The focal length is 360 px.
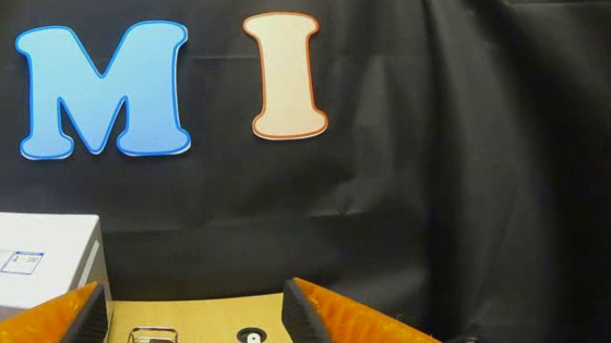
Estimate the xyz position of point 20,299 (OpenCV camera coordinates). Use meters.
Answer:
(-0.273, 0.165, 0.246)

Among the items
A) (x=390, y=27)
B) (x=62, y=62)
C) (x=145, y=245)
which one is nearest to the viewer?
(x=62, y=62)

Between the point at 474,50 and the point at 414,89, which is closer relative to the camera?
the point at 474,50

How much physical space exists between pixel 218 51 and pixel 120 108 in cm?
23.7

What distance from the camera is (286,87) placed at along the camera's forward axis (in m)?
0.71

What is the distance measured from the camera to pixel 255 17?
65.8 cm

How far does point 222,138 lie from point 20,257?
45.2 cm

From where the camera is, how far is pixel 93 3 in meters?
0.51

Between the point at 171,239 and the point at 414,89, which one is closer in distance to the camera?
the point at 171,239

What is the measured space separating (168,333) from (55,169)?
0.42m

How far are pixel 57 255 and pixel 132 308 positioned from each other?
0.29 m

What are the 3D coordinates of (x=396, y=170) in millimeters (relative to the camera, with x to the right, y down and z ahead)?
(217, 1, 805)

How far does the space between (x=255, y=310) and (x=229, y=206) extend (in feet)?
0.83

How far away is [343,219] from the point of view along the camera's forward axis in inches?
31.38

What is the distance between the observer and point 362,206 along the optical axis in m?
0.80

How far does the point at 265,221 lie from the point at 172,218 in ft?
0.64

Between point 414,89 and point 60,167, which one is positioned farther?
point 414,89

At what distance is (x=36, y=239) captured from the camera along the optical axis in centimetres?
39.6

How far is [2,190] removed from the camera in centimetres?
50.1

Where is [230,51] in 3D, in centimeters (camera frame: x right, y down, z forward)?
(-14.1, -27.4, 65.4)

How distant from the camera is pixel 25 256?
1.112 feet

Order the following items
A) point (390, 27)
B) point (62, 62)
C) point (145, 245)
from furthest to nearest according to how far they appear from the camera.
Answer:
point (390, 27)
point (145, 245)
point (62, 62)

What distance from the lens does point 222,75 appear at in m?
0.66
